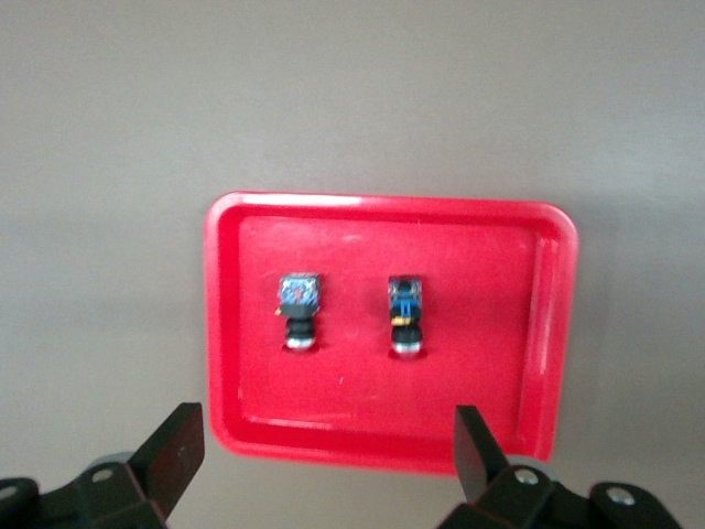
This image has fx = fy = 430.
The depth of the point at 328,285 is 422 mm.
The point at 219,246 sits 400 mm from the camera.
The Euclidean distance from the point at 531,181 to the point at 219,246 measures 294 mm.
The camera depth at the point at 93,180 is 427 mm.
The point at 531,181 sits 388 mm from the camera.
The point at 472,309 sits 412 mm from the camera.
The point at 639,82 is at a depth of 367 mm.
